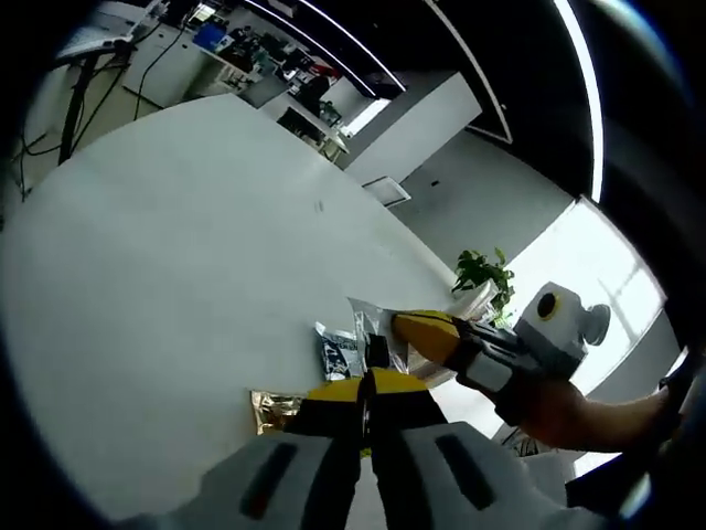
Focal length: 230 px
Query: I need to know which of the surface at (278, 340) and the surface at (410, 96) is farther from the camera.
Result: The surface at (410, 96)
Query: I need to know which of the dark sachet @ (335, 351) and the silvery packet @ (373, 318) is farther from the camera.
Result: The dark sachet
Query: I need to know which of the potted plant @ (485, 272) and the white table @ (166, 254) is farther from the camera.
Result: The potted plant
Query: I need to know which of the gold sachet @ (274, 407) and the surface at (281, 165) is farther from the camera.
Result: The surface at (281, 165)
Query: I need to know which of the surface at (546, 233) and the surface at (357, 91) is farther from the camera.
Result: The surface at (357, 91)
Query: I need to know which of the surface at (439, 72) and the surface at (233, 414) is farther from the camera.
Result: The surface at (439, 72)
